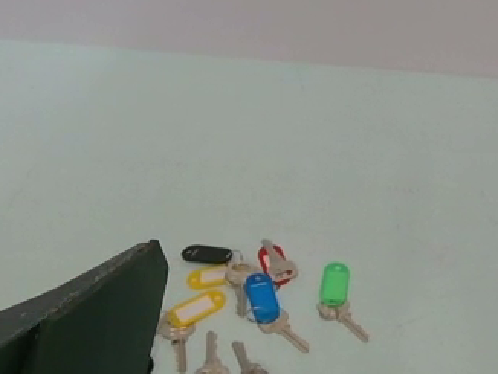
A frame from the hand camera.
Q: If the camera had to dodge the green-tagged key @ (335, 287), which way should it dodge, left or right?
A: Left.
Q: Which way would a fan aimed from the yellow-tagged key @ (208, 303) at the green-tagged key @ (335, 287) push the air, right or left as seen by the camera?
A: Right.
